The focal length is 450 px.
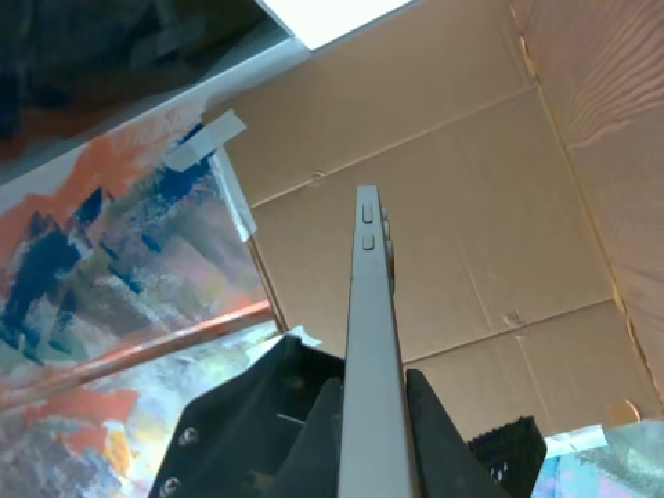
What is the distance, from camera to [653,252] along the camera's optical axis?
1.663 feet

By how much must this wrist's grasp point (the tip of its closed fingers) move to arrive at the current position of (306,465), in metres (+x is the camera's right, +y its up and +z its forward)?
(-0.009, 0.003, -0.030)

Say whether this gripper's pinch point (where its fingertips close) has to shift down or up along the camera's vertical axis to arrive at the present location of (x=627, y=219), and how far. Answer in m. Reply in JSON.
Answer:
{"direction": "up", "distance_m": 0.073}

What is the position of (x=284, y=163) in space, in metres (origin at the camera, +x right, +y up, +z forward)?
(-0.089, 0.162, 0.860)

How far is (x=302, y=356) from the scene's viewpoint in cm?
24.5

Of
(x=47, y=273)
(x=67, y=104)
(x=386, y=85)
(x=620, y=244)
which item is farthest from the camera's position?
(x=47, y=273)

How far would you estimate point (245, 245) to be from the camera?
0.912 meters

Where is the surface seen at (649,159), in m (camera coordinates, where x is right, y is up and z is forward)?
(0.321, 0.090, 0.431)

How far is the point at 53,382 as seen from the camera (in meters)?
1.110

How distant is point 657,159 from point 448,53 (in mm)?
433

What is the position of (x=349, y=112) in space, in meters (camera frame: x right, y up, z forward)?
(0.033, 0.246, 0.810)

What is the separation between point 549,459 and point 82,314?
1.029m

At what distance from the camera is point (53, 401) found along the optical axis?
1.116 metres

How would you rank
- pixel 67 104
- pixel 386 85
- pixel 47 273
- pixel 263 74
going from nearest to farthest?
pixel 386 85 < pixel 263 74 < pixel 67 104 < pixel 47 273

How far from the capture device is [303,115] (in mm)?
836

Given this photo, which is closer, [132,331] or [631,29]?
[631,29]

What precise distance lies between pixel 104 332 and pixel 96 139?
16.92 inches

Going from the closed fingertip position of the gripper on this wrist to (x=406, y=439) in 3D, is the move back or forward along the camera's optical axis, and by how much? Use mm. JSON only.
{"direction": "back", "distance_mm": 25}

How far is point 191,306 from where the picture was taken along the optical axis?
3.184 ft

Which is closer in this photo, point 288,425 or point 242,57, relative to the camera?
point 288,425

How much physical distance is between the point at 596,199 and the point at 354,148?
40.9 centimetres

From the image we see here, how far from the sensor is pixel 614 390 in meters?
0.735

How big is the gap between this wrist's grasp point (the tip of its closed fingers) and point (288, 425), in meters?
0.137

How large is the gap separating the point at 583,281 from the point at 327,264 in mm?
453

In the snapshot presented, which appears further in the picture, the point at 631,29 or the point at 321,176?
the point at 321,176

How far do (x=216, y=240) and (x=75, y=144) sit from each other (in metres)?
0.391

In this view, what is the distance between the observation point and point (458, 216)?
0.780 m
